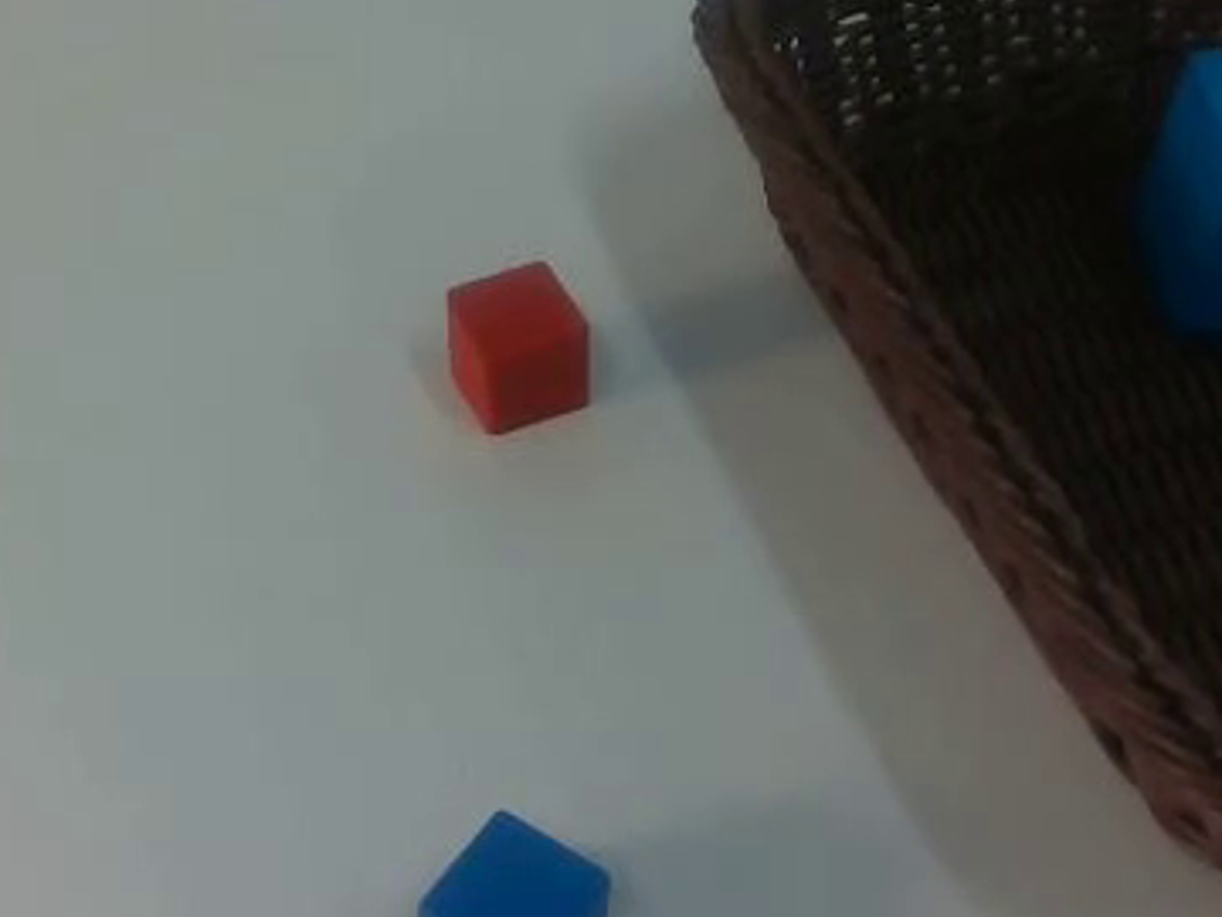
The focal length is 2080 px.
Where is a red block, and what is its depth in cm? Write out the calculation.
Pixel: (514, 324)
Edges: (497, 276), (541, 419)
Size in pixels = √((541 − 497)² + (419 − 276)²) = 150 px
True size ≈ 3.8 cm
Distance from the camera = focal length × true size / size in pixels = 2080 × 3.8 / 150 = 52.7 cm
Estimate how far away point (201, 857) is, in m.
0.462
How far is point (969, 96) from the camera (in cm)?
58.2
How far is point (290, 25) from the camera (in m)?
0.659
